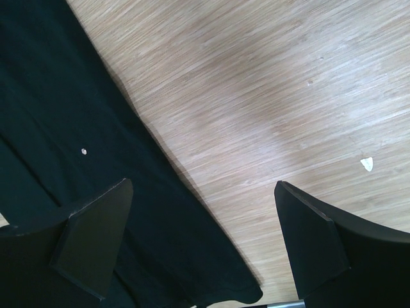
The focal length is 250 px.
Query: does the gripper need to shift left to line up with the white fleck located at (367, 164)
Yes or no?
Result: no
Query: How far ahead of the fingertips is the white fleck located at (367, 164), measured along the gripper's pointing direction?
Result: Roughly 2.1 inches.
